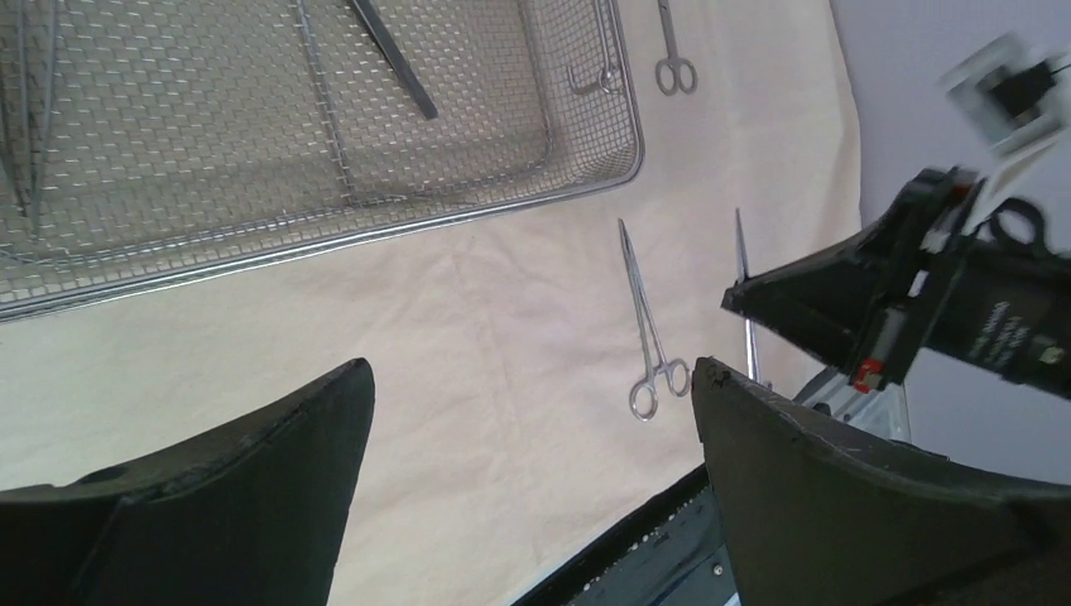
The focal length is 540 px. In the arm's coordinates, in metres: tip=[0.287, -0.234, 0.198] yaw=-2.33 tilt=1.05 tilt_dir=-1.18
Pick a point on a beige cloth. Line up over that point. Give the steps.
Beige cloth: at (481, 308)
Spot straight below the gripper: (339, 345)
Offset right in the picture ≈ 0.090 m
Offset up in the picture ≈ 0.022 m
Picture right, in the arm's axes = (cos(yaw), sin(yaw)) = (cos(-2.33), sin(-2.33)) = (-0.688, -0.725)
Picture up, in the arm's axes = (-sin(yaw), cos(yaw)) = (0.725, -0.688)
Move = offset right × picture right + offset up × picture up = 0.090 × (-0.688, -0.725) + 0.022 × (0.725, -0.688) = (-0.046, -0.080) m
Target = tip + move = (0.287, -0.234) + (-0.046, -0.080) = (0.241, -0.314) m
Length of the move = √((-0.046)² + (-0.080)²) = 0.092 m
Already lined up (within 0.02 m)? 0.092 ≥ 0.02, so no
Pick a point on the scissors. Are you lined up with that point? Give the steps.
Scissors: at (663, 366)
Spot straight below the gripper: (339, 345)
Offset right in the picture ≈ 0.265 m
Offset up in the picture ≈ -0.025 m
Picture right, in the arm's axes = (cos(yaw), sin(yaw)) = (cos(-2.33), sin(-2.33)) = (-0.688, -0.725)
Picture up, in the arm's axes = (-sin(yaw), cos(yaw)) = (0.725, -0.688)
Move = offset right × picture right + offset up × picture up = 0.265 × (-0.688, -0.725) + (-0.025) × (0.725, -0.688) = (-0.200, -0.175) m
Target = tip + move = (0.287, -0.234) + (-0.200, -0.175) = (0.087, -0.409) m
Length of the move = √((-0.200)² + (-0.175)²) = 0.266 m
Lined up (within 0.02 m)? 0.266 ≥ 0.02, so no
